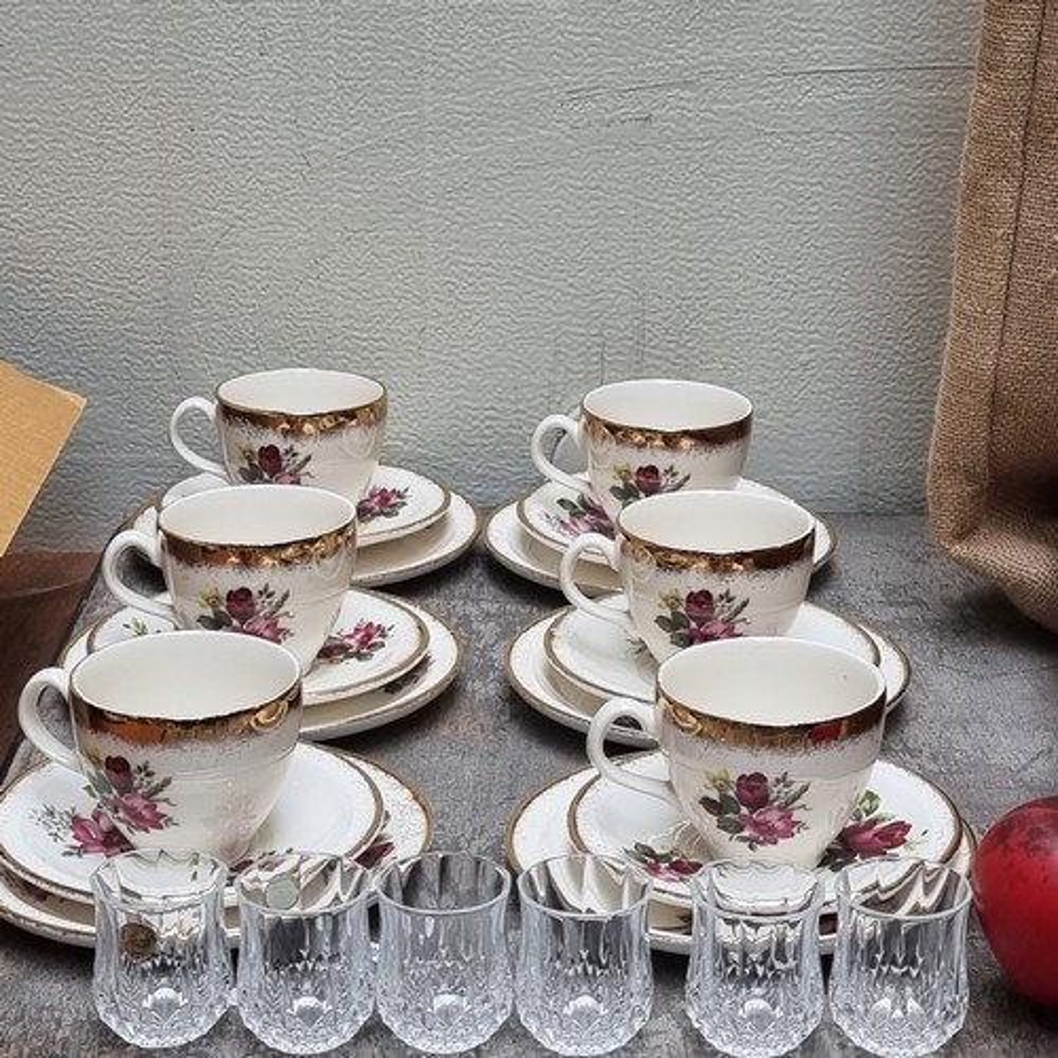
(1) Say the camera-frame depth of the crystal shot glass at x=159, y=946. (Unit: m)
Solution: 1.059
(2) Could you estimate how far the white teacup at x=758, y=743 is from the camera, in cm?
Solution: 110.8
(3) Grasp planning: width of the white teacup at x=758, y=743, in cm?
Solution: 7.9
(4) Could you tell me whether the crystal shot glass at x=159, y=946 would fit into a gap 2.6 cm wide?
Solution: no
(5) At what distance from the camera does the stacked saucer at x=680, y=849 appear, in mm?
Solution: 1158
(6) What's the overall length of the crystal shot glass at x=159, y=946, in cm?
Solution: 6.6
